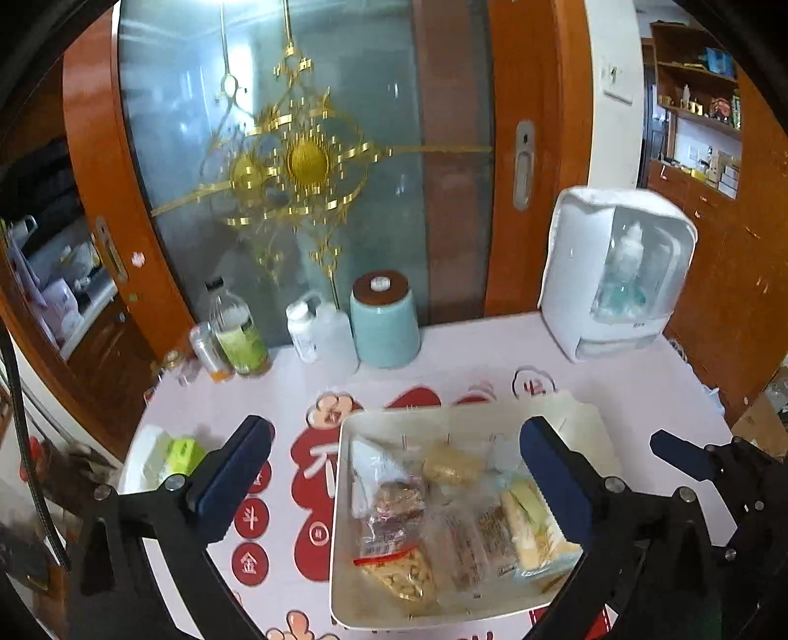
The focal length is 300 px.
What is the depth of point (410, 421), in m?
0.353
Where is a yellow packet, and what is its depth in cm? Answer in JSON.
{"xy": [530, 527], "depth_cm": 25.6}
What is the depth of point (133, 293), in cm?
47.0
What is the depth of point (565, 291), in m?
0.441
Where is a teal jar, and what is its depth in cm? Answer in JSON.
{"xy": [384, 320], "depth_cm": 44.6}
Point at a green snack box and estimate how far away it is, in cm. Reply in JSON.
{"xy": [182, 456], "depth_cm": 32.0}
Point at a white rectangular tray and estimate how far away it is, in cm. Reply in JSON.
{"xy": [340, 517], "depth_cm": 25.7}
